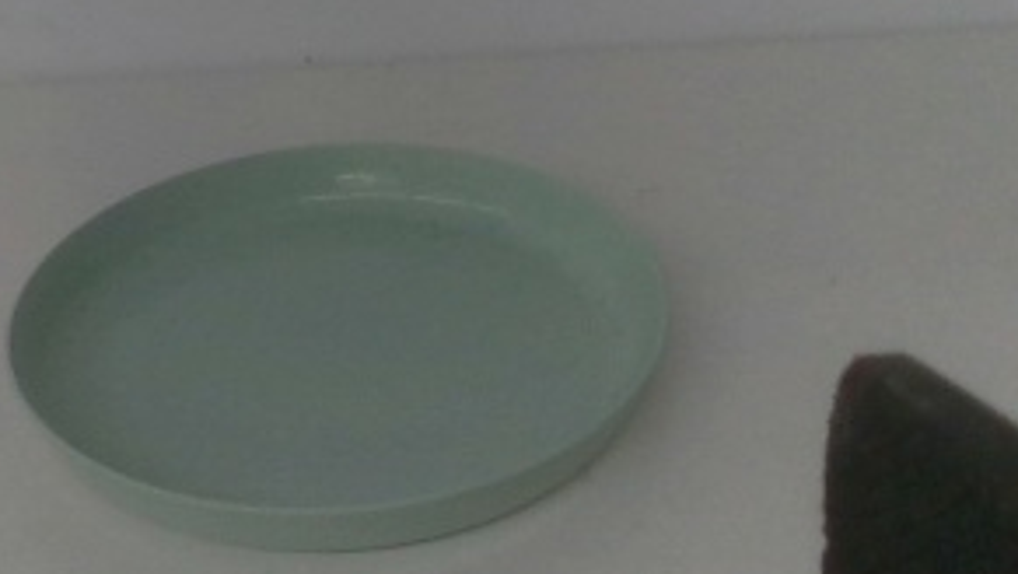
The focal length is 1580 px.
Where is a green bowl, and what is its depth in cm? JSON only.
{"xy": [337, 341], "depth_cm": 45.5}
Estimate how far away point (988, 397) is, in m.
0.413
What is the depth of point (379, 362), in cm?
44.4
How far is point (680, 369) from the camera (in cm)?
43.4
